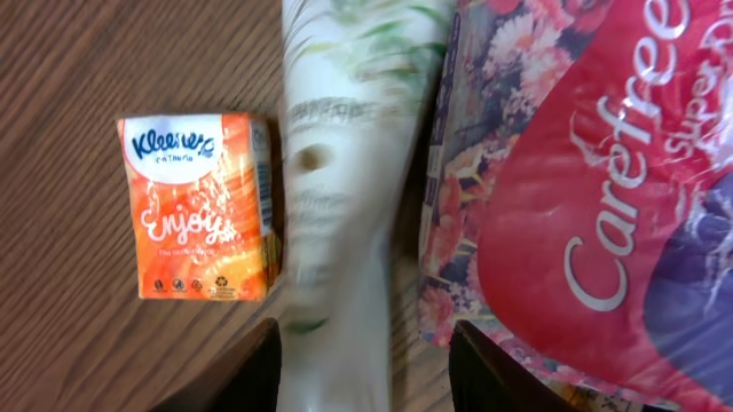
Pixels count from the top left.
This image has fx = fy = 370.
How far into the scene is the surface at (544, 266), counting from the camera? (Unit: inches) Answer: 3.7
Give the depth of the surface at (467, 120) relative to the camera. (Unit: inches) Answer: 4.1
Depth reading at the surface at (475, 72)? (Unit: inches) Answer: 4.0
